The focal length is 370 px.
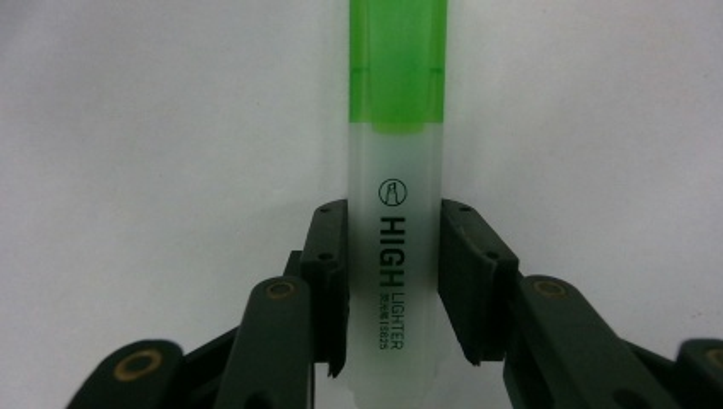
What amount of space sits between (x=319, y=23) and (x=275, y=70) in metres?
0.018

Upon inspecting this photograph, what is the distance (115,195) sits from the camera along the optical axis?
11.1 cm

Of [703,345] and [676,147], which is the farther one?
[676,147]

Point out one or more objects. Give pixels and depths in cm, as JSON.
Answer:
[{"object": "marker", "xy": [396, 212], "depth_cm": 8.5}]

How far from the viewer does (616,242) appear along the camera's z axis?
0.380 ft

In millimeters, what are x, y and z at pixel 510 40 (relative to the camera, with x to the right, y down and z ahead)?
(42, -47, 105)

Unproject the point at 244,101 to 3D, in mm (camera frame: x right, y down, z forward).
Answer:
(-34, -30, 107)

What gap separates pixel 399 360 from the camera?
93 millimetres

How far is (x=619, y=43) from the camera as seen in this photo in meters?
0.105

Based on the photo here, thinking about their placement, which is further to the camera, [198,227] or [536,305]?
[198,227]

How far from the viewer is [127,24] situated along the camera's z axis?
0.102 metres

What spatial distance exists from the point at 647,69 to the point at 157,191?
14.9 cm

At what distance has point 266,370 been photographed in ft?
0.171

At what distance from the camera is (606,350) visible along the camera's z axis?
0.179 ft

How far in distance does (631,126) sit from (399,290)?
0.283ft

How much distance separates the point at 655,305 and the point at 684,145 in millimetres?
52

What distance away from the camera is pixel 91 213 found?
112 mm
